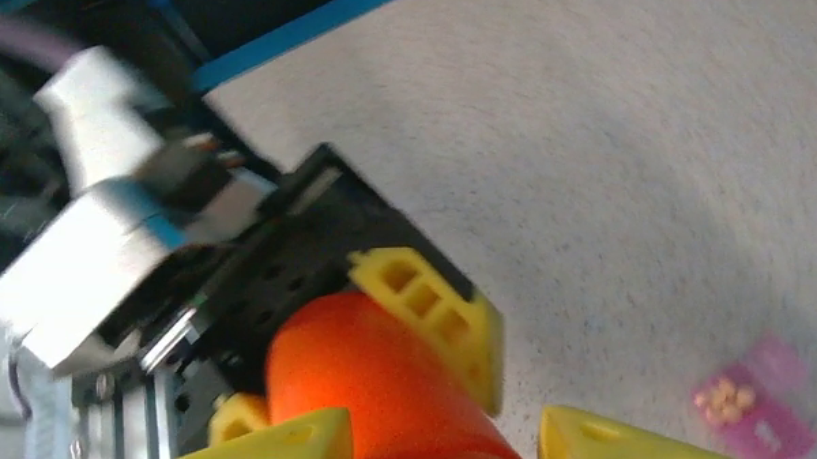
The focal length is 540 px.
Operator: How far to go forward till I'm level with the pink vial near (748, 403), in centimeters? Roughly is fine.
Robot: 17 cm.
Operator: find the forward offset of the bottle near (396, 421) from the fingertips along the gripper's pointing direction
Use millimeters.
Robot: 13 mm.
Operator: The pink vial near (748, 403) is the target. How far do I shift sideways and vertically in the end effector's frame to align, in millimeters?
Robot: Right by 181 mm; down by 155 mm.
